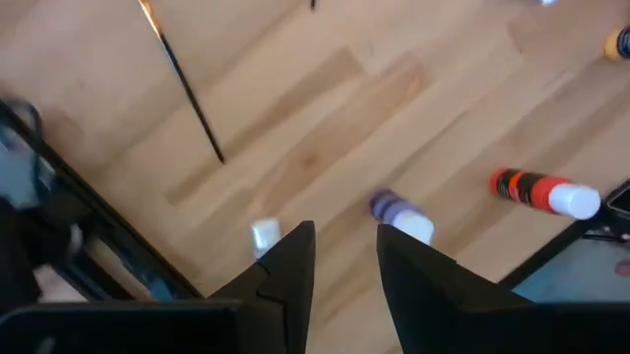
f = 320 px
The paint bottle located at (x=549, y=193) is located 25 centimetres from the end effector's fingertips.
Measured along the approach axis, the fingertips are short of the white flip cap located at (x=574, y=198) by 14 centimetres.
With the gripper as reference, the white flip cap located at (x=574, y=198) sits to the right.
